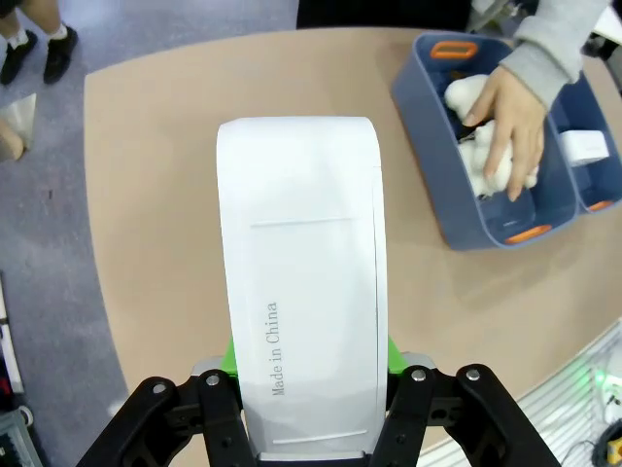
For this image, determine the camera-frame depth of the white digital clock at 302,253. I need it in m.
0.107 m

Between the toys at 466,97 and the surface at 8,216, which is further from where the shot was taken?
the surface at 8,216

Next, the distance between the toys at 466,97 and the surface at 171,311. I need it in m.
0.463 m

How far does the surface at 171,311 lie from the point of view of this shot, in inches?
14.3 in

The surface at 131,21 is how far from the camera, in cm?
132.1 cm

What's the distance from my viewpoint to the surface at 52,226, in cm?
114.8 cm

